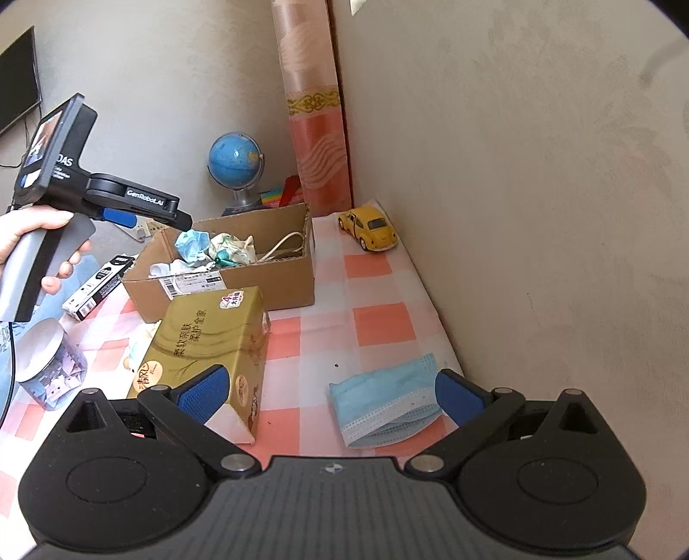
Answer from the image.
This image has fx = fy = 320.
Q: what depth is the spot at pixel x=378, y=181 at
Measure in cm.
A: Roughly 54.6 cm.
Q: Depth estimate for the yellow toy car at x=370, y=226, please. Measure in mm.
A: It's about 420 mm away.
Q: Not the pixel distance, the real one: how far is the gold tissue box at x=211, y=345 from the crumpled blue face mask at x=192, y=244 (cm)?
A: Straight line: 18.7 cm.
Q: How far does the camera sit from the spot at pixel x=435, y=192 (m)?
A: I'd say 0.283 m.
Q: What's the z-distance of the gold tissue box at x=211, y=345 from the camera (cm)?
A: It's 23.6 cm away.
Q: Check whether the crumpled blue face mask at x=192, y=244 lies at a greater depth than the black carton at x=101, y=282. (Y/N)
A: N
